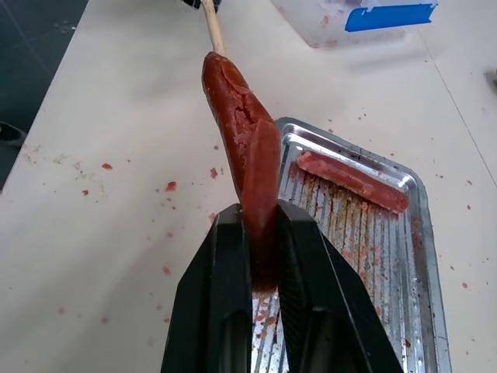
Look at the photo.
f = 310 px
Tell me how wide the sausage at 321,166 is. Report lengths in m.
0.016 m

Roughly how long would you say the sausage at 321,166 is?
[a] 0.046 m
[b] 0.091 m
[c] 0.023 m
b

Report the depth value at the sausage at 321,166.
[a] 0.832 m
[b] 0.115 m
[c] 0.222 m
[d] 0.430 m
c

